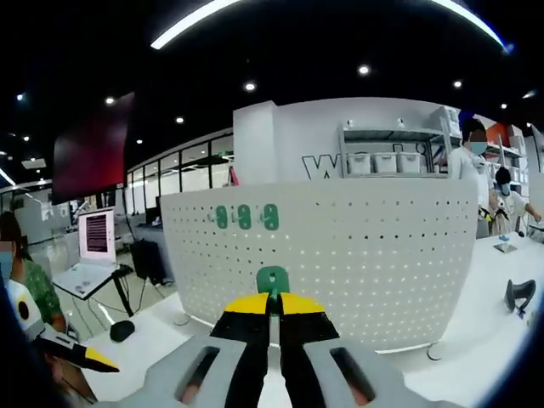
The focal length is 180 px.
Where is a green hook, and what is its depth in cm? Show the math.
Location: (272, 279)
Endpoints: (258, 292), (289, 288)
Size in pixels = sqrt((289 - 258)^2 + (292 - 288)^2) = 31 px
True size: about 2.4 cm
Distance from the camera = focal length * true size / size in pixels = 180 * 2.4 / 31 = 13.9 cm
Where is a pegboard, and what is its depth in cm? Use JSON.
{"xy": [340, 246], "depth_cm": 26.6}
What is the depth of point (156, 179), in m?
4.523
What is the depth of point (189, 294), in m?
0.417
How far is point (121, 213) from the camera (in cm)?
395.4
